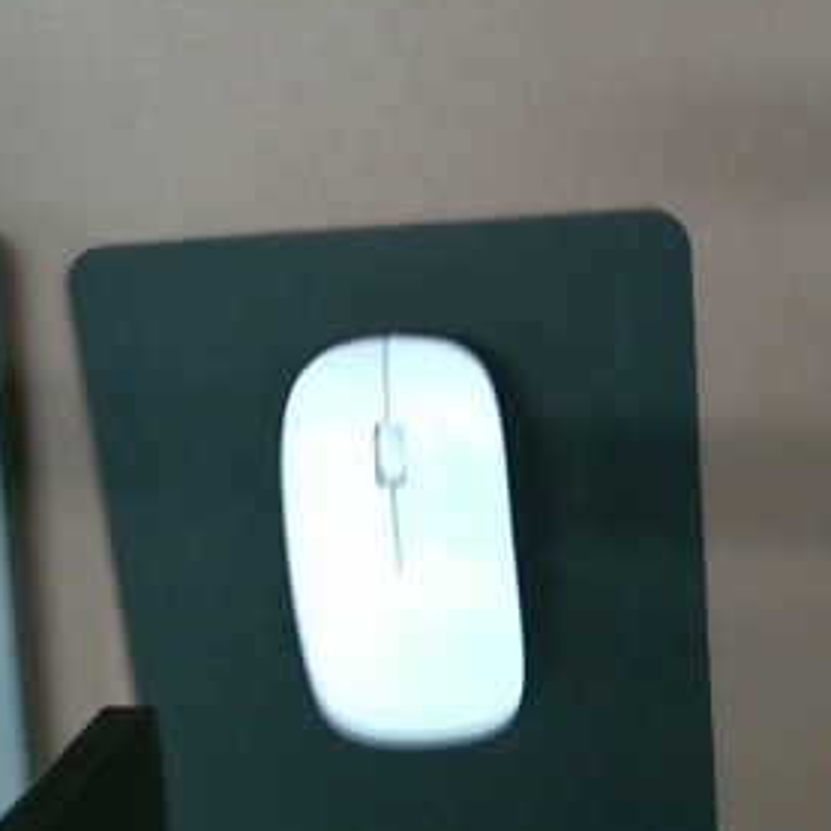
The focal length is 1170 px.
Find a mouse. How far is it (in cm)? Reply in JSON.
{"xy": [397, 502], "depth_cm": 29.9}
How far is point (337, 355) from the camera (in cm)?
29.6
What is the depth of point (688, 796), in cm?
33.2
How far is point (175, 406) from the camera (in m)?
0.307
